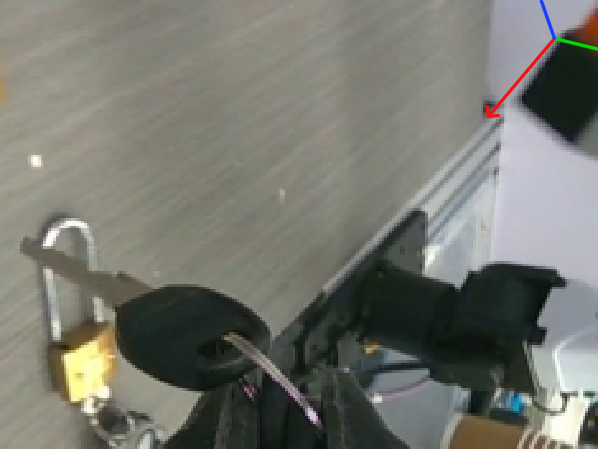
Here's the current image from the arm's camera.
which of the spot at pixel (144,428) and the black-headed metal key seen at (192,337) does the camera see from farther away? spot at pixel (144,428)
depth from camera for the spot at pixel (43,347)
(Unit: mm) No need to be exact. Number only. 314
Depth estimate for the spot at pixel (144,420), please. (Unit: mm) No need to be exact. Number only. 361
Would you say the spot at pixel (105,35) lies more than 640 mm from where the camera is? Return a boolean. false
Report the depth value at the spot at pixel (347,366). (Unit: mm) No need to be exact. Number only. 574
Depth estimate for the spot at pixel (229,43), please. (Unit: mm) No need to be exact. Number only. 377
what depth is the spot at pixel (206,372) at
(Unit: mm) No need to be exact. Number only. 136
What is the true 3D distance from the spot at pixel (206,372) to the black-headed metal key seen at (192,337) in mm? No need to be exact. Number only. 7
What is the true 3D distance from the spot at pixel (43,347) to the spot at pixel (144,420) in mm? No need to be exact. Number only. 71
